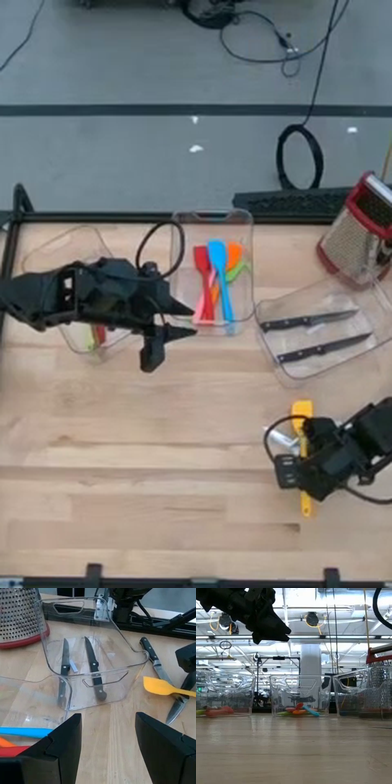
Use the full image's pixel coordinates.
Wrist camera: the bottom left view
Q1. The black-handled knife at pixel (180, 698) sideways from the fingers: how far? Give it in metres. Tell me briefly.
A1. Roughly 0.179 m to the right.

